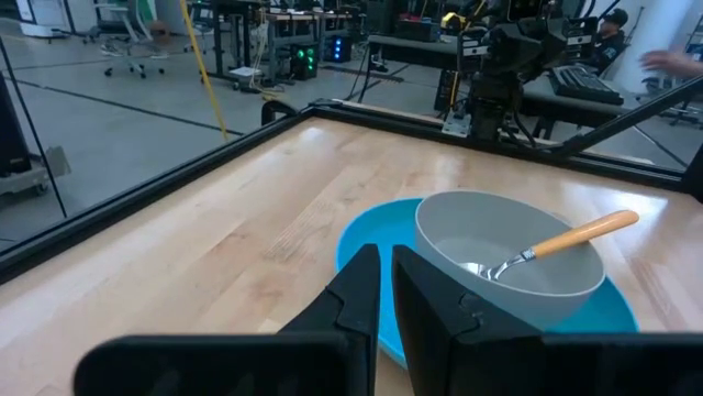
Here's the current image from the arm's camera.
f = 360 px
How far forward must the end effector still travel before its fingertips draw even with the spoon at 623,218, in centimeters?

18.8 cm

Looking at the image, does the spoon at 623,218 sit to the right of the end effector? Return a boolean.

true

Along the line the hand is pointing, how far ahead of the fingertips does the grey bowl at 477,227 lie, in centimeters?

24.8 cm

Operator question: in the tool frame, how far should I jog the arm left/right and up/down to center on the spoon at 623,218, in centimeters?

right by 22.4 cm, down by 6.3 cm

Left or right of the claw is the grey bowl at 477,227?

right

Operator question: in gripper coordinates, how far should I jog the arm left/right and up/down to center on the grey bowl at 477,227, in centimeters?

right by 11.9 cm, down by 9.8 cm

